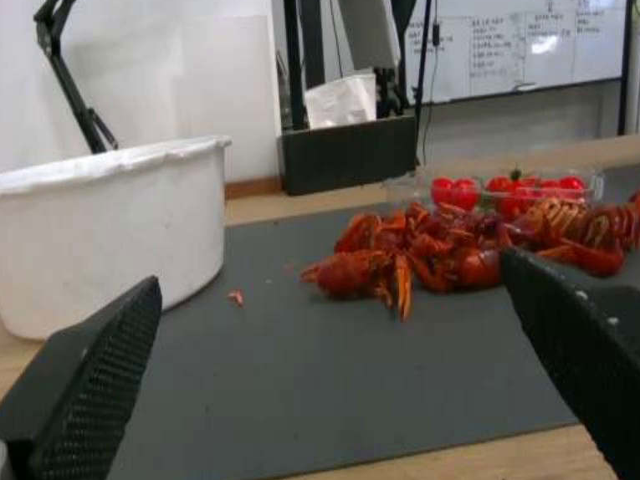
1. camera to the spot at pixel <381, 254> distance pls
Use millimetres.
288
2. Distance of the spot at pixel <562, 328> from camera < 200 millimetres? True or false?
True.
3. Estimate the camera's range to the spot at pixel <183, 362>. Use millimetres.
243
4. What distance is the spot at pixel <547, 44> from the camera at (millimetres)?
2634
